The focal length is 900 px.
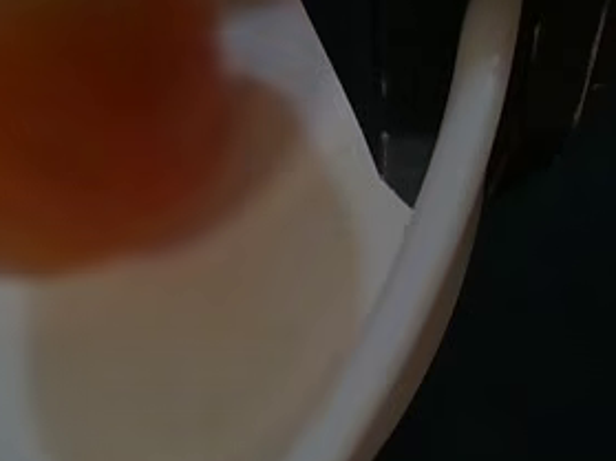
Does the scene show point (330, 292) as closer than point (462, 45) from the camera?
No

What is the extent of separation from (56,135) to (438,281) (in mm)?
80

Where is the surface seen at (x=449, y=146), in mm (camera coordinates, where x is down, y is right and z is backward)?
(-6, 11, -69)

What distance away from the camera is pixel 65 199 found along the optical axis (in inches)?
5.38

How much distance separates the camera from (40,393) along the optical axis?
0.155 meters

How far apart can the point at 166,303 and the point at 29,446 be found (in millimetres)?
34

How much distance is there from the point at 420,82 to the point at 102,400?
0.311 feet

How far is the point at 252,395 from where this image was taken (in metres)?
0.132

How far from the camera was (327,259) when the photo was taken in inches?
5.26

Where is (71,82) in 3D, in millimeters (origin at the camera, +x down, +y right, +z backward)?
(-21, -33, -130)

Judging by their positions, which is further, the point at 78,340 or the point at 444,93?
the point at 78,340

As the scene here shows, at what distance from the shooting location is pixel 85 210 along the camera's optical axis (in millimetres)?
141

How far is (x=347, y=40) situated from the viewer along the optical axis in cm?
7.4

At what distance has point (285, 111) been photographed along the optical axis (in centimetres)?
14.8

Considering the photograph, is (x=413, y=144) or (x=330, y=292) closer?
(x=413, y=144)

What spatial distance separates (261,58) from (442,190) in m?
0.086

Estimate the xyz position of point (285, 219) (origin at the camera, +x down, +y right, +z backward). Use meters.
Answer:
(-0.002, -0.003, -0.142)

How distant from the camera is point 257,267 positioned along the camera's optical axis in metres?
0.142

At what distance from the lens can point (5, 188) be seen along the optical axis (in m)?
0.130
